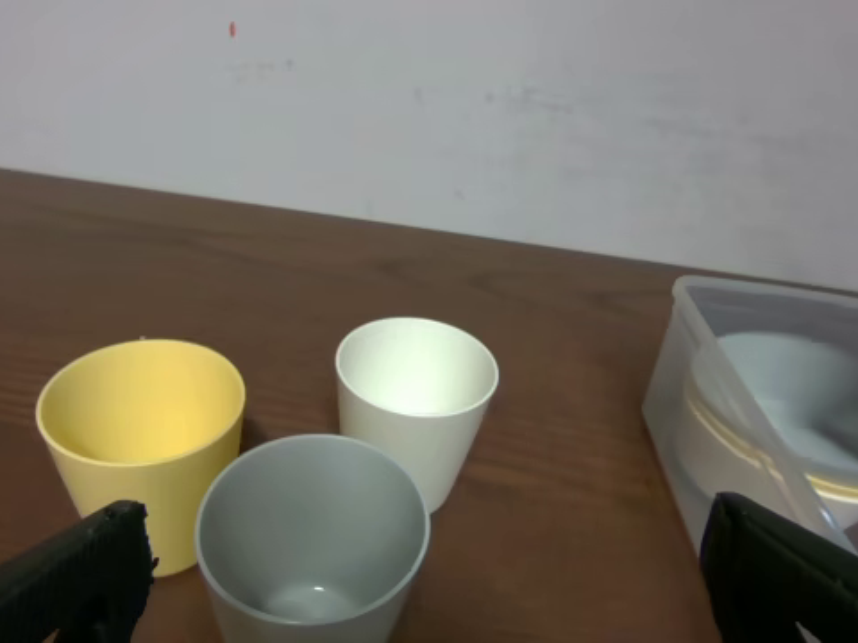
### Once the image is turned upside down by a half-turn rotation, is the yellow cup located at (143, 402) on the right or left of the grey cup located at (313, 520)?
right

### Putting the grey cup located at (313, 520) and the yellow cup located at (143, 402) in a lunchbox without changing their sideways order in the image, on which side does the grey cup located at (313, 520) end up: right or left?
right

